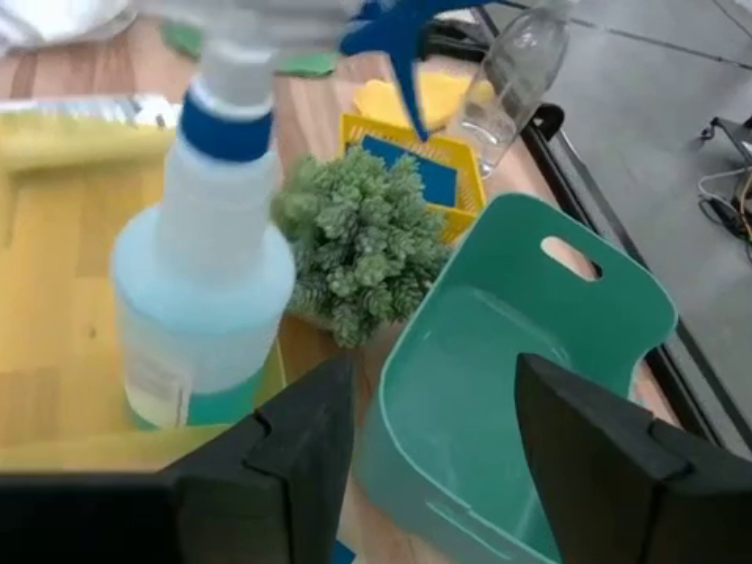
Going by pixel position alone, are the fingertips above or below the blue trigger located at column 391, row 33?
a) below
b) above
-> a
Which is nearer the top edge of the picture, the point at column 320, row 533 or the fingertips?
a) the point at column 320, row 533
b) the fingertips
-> b
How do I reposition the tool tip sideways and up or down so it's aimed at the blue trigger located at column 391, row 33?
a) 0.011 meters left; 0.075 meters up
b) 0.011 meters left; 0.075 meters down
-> a
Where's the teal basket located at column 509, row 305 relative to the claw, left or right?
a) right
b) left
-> a
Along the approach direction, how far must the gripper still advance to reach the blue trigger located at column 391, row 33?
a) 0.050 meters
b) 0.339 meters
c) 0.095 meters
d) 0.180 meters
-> c
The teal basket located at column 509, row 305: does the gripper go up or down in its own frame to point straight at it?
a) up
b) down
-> b
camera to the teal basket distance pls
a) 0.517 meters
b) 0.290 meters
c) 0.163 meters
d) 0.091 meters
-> a
